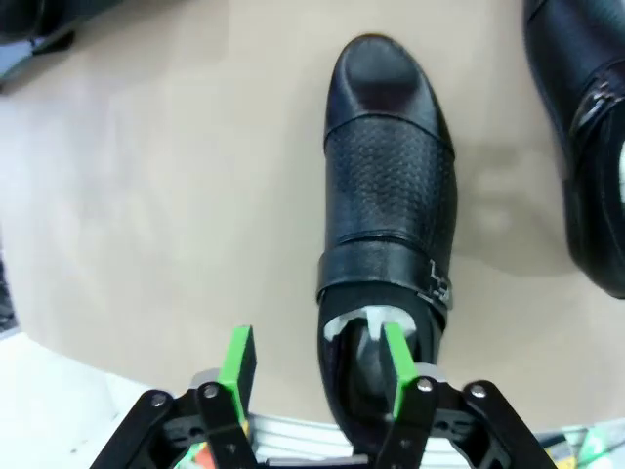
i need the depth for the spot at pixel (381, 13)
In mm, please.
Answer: About 221 mm from the camera.
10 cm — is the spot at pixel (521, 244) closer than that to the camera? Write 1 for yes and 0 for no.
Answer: 0
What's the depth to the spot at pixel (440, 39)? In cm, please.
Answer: 21.4 cm.
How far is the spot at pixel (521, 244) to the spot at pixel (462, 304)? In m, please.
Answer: My estimate is 0.064 m.
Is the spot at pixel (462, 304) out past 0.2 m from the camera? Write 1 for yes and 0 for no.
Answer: 1
